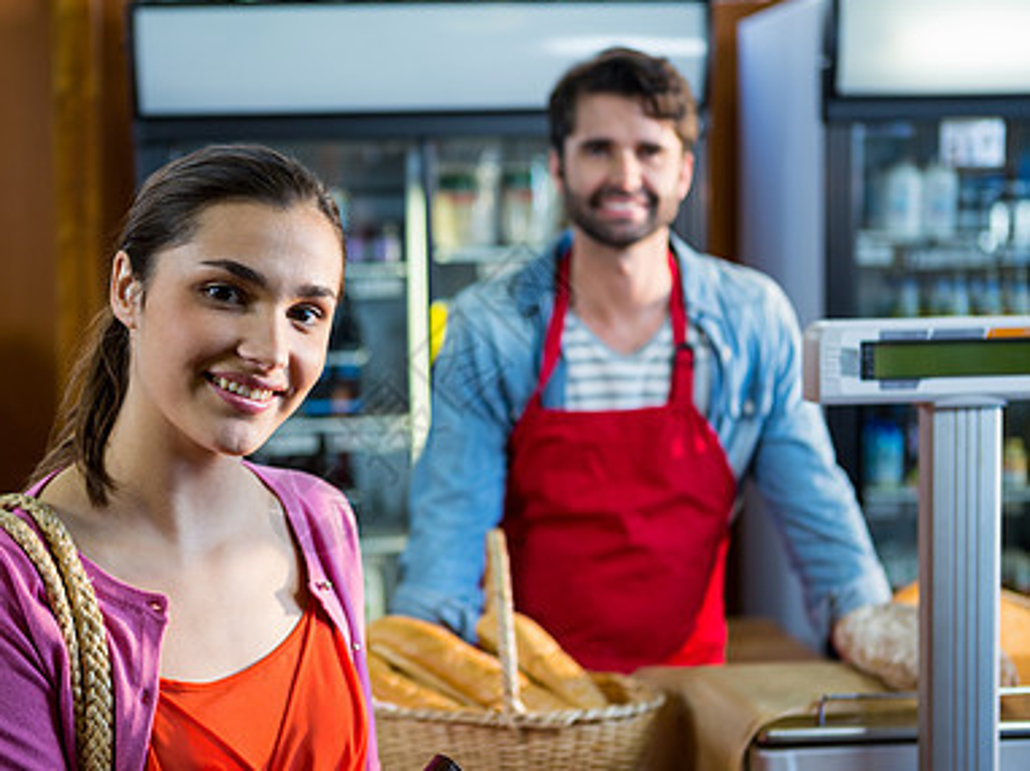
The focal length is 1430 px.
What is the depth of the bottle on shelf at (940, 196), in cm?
400.4
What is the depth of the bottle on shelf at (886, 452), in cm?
410.9
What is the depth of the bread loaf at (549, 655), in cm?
141.9
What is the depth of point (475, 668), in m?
1.401
